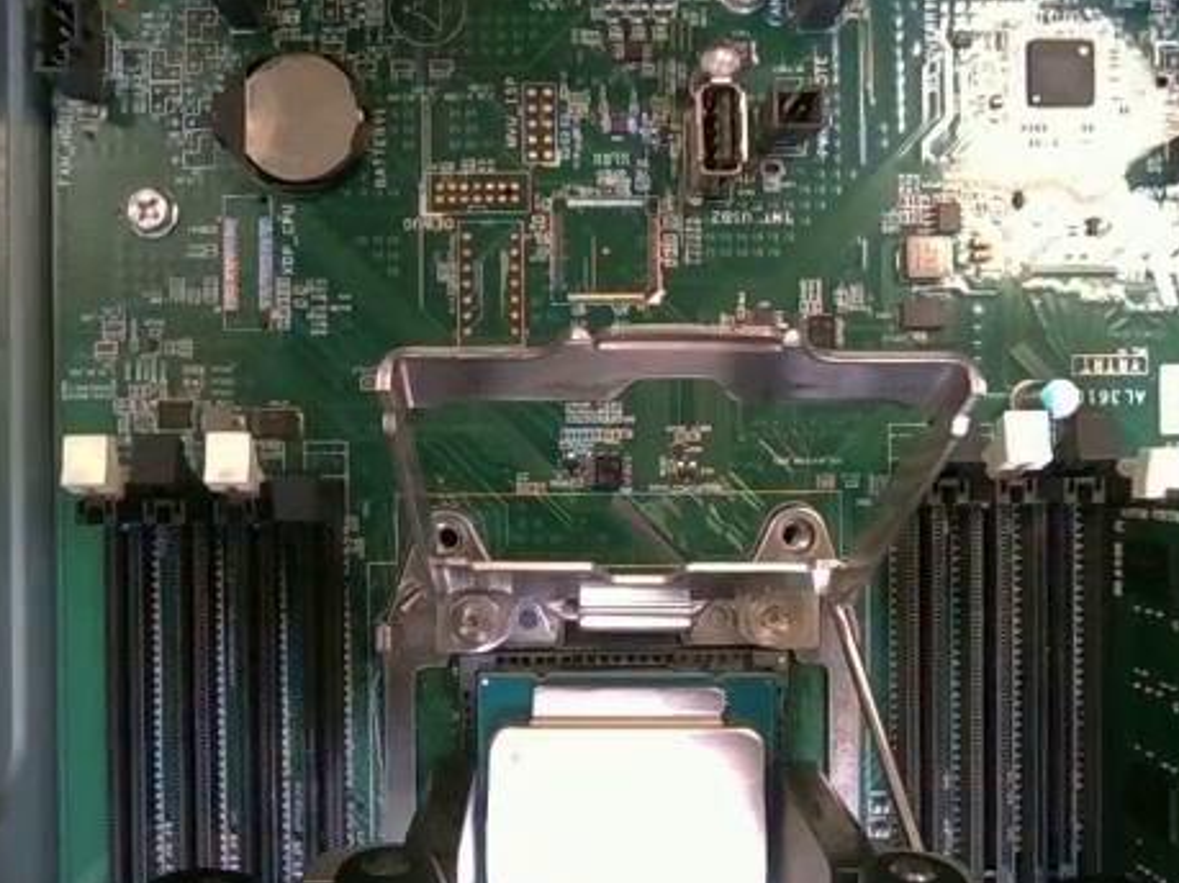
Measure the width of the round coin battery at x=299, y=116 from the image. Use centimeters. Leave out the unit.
2.2
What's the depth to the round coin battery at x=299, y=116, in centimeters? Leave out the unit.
15.8
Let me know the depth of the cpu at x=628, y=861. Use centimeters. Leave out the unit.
15.3
